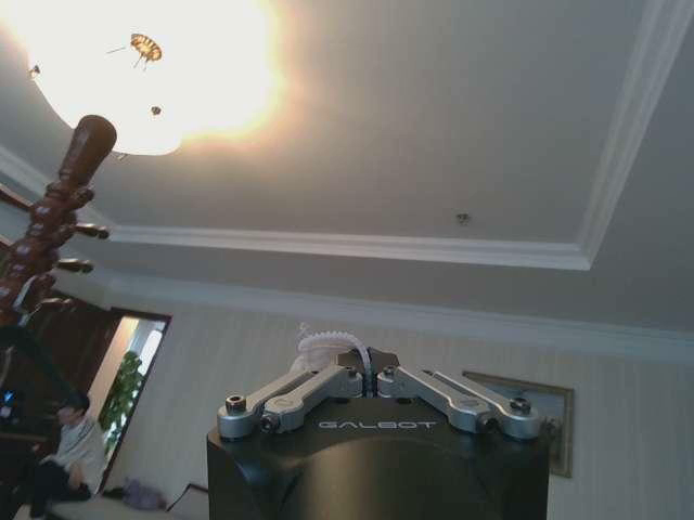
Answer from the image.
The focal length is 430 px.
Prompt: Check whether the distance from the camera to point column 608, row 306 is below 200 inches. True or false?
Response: true

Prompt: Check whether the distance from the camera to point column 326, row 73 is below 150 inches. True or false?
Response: true

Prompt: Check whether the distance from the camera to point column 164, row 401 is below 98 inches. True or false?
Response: false

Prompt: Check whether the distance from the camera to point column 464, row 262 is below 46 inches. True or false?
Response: false

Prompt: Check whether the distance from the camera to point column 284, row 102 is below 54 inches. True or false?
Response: false

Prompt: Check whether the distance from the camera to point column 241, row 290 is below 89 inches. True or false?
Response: false

